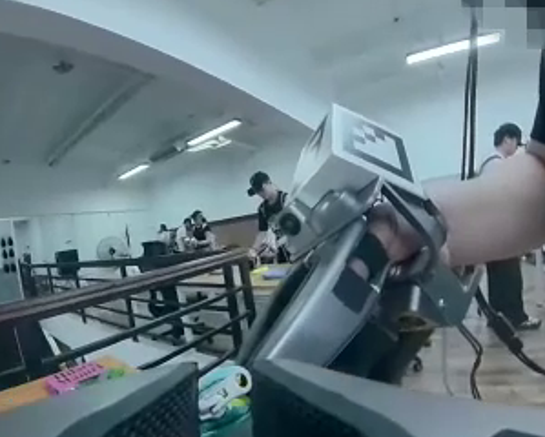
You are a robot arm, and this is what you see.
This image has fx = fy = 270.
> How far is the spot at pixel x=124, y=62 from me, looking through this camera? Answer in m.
~1.23 m
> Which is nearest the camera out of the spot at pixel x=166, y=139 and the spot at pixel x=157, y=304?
the spot at pixel x=157, y=304
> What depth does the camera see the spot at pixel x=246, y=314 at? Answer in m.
~1.67 m
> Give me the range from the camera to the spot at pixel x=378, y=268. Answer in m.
~0.15 m
